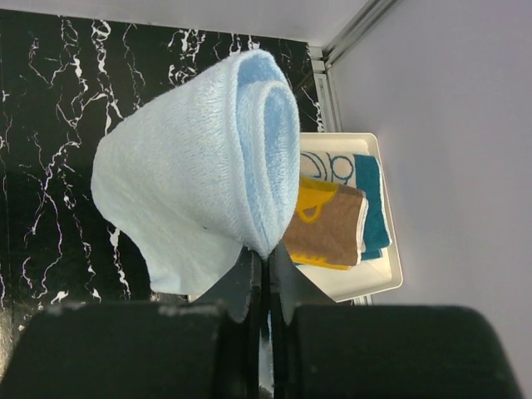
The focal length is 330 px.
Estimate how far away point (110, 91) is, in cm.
49.7
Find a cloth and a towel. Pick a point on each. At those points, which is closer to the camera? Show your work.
Cloth: pixel (322, 237), depth: about 50.5 cm
Towel: pixel (196, 174), depth: about 12.3 cm
Comparison: 12.3 < 50.5
Answer: towel
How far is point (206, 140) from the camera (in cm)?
11.8
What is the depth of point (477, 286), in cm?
46.3
